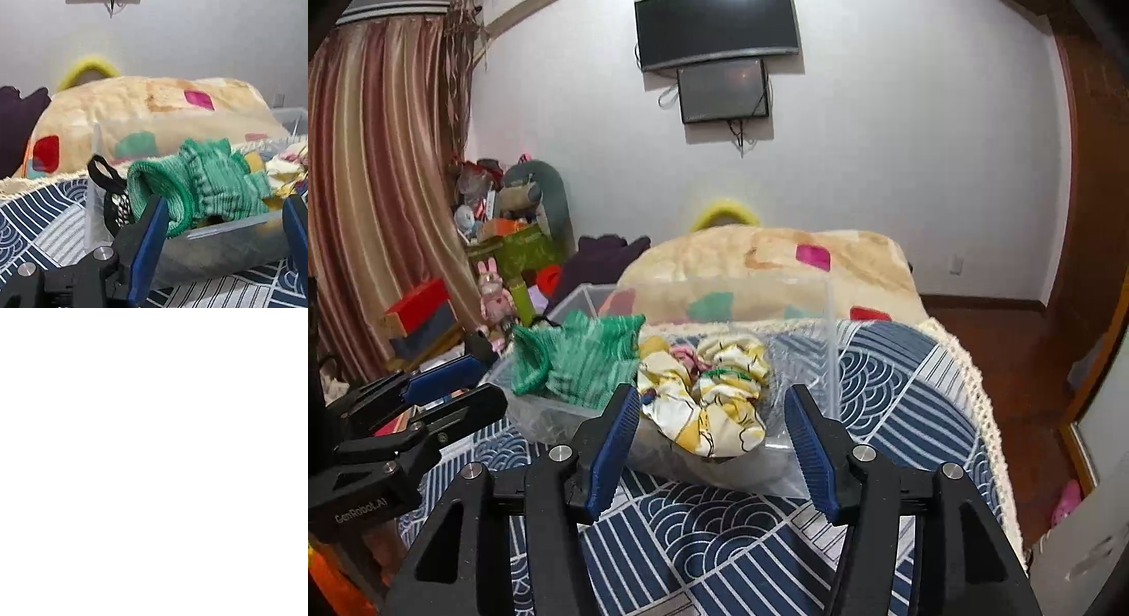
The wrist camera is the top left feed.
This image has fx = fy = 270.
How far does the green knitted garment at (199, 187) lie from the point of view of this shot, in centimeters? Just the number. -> 17.7
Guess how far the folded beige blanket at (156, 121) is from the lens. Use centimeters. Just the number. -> 30.4
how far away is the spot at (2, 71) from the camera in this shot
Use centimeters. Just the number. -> 137.3
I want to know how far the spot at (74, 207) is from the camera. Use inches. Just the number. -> 11.7
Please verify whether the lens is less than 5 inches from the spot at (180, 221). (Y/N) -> N
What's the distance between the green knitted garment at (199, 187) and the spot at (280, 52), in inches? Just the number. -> 70.9
